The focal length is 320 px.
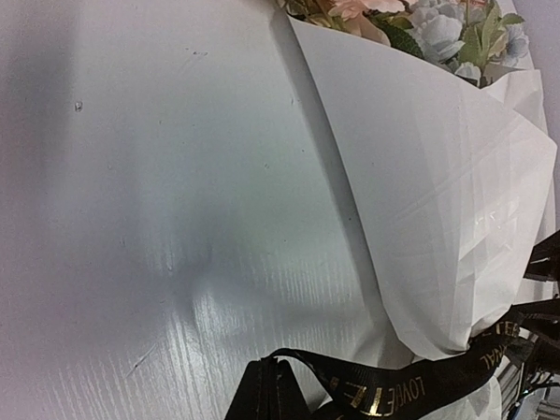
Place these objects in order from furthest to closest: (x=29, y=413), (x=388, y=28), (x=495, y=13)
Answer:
(x=495, y=13) > (x=388, y=28) > (x=29, y=413)

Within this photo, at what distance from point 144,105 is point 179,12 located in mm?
55

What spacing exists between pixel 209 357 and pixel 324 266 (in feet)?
0.26

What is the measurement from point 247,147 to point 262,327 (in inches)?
3.61

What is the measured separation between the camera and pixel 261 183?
0.16 m

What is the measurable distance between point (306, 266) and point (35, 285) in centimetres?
13.4

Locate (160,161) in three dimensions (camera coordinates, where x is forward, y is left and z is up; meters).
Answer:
(0.132, 0.053, 0.021)

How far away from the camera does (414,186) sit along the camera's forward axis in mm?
138

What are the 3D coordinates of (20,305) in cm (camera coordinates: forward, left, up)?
(9.8, 10.9, -4.0)

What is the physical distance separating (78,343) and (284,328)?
0.10 meters

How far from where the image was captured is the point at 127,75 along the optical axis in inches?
4.89

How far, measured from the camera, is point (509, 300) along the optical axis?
147mm

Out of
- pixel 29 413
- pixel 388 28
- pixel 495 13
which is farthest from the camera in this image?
pixel 495 13

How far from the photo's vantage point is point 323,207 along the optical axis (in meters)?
0.18

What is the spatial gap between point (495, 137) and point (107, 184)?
0.17 metres

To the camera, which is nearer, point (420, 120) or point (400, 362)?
point (420, 120)

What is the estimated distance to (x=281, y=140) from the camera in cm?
16.4

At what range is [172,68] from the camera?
135 mm

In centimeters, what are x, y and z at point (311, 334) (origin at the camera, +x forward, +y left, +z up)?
(17.2, -1.8, -7.1)

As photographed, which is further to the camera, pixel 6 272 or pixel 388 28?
pixel 388 28

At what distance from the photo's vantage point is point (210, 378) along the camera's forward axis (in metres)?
0.14

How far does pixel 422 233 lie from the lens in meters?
0.14

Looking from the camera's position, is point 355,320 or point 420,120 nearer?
point 420,120
